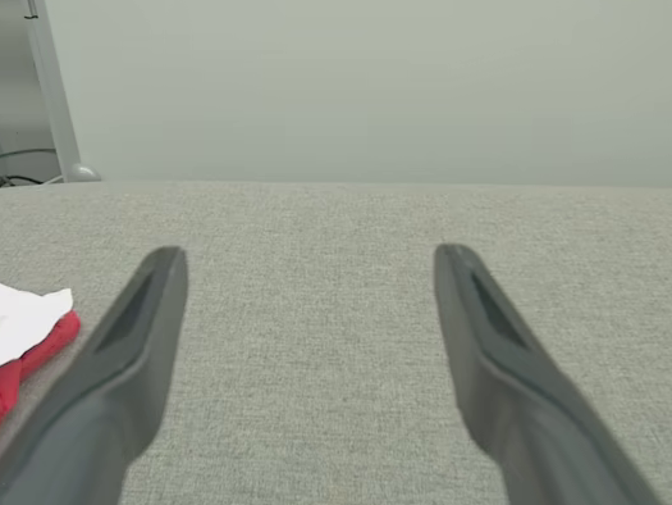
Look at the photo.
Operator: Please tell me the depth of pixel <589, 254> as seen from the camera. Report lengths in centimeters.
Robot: About 37.8 cm.
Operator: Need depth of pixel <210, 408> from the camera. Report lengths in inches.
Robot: 10.8 in, roughly.
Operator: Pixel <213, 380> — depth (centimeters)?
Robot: Close to 28.7 cm.
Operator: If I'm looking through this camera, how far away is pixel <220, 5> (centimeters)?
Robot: Pixel <220, 5> sits about 61.0 cm away.
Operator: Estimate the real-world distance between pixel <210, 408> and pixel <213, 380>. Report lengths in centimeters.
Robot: Around 1.6 cm, point to point.
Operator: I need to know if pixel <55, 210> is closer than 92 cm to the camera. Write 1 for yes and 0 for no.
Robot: 1
